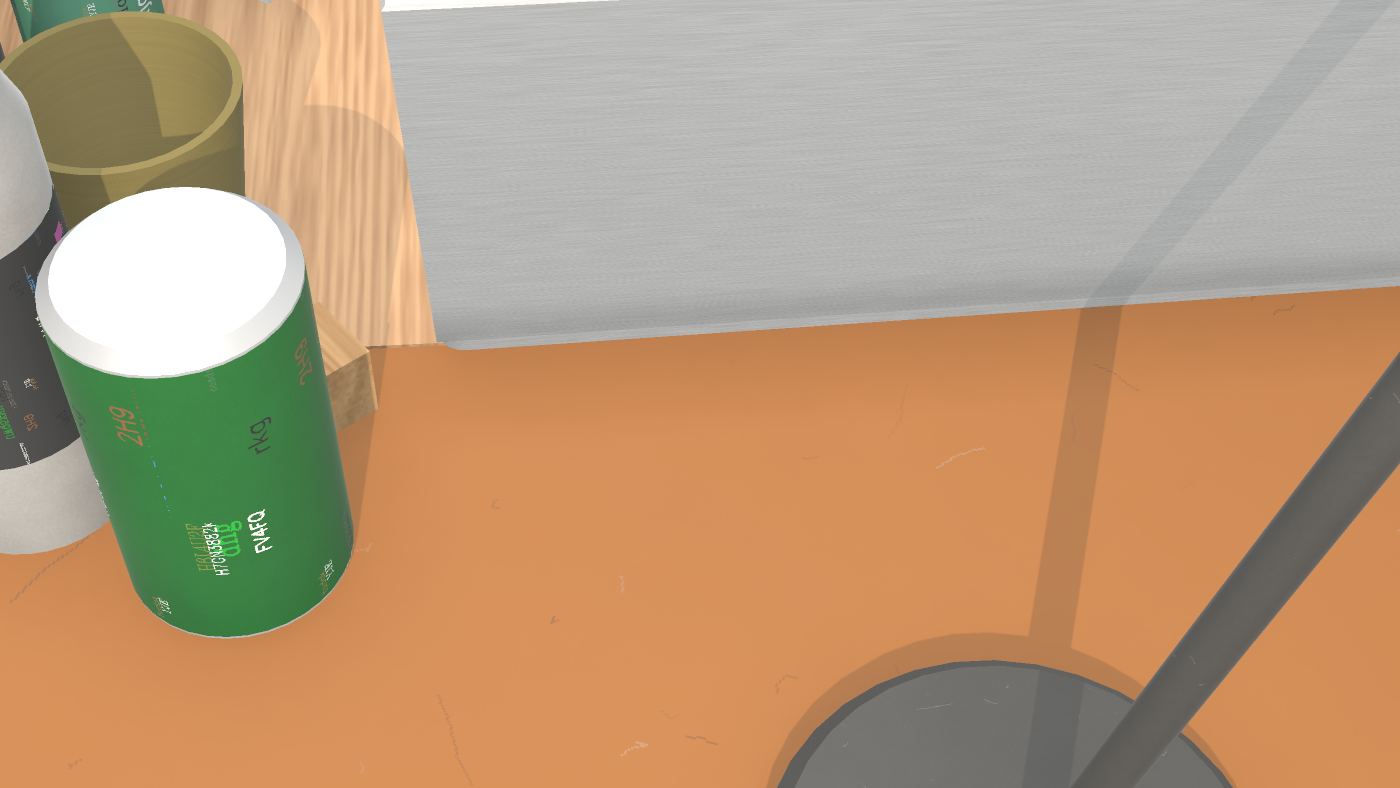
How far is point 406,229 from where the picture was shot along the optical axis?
632 mm

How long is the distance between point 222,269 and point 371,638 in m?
0.128

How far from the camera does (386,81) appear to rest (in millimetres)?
684

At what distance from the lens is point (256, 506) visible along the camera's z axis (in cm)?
47.7

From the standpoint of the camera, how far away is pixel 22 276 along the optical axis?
0.467 metres

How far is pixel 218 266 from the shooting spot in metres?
0.449

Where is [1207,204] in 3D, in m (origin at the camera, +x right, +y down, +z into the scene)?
(0.153, -0.057, 0.541)

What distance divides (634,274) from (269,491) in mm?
134

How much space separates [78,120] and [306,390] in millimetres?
175

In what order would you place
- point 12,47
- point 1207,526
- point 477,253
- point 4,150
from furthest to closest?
point 12,47 > point 1207,526 > point 477,253 > point 4,150

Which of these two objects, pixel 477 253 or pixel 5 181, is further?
pixel 477 253

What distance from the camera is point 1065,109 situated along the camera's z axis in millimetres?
468

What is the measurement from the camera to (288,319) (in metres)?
0.446

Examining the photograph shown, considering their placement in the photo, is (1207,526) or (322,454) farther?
(1207,526)

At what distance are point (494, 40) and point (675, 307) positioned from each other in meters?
0.188

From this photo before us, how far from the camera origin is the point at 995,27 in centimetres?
42.1

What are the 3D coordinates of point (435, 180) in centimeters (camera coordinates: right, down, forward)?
(-6.9, -5.6, 47.0)
